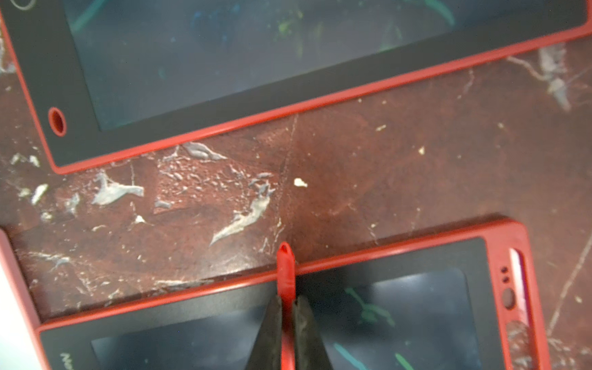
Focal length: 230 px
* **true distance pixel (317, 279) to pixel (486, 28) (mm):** 106
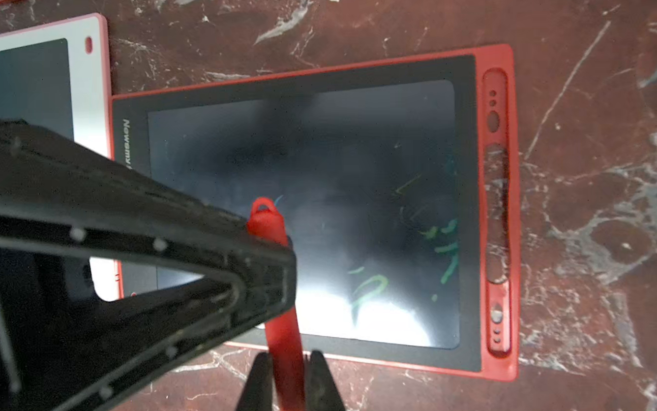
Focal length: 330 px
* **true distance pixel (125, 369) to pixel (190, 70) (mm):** 162
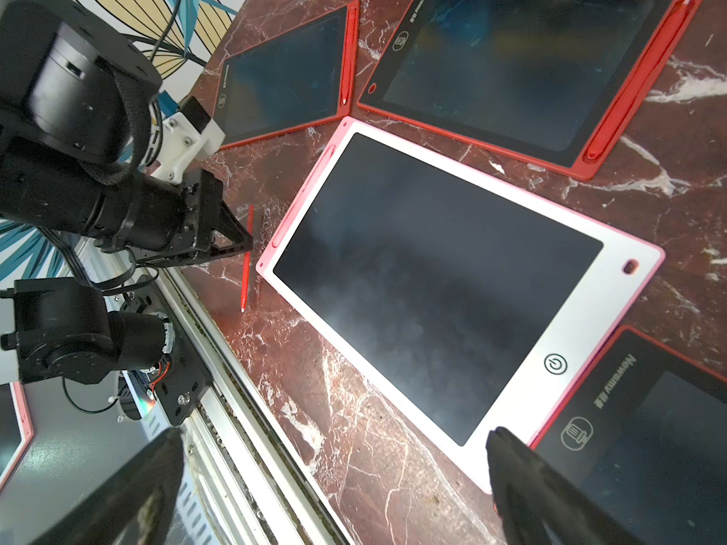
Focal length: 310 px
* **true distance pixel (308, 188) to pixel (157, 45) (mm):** 369
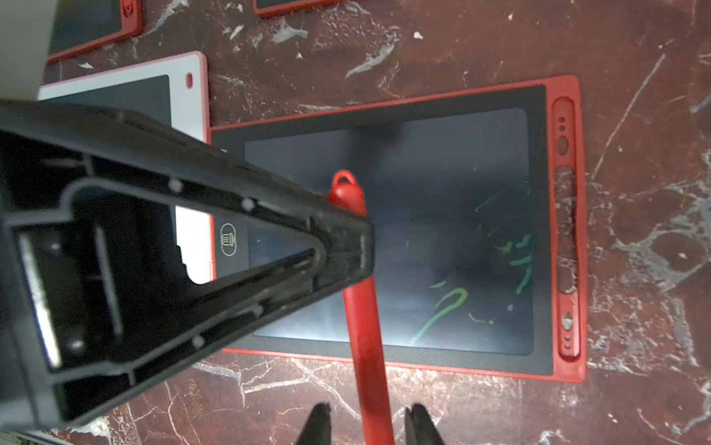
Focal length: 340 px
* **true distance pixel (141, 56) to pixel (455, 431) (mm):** 321
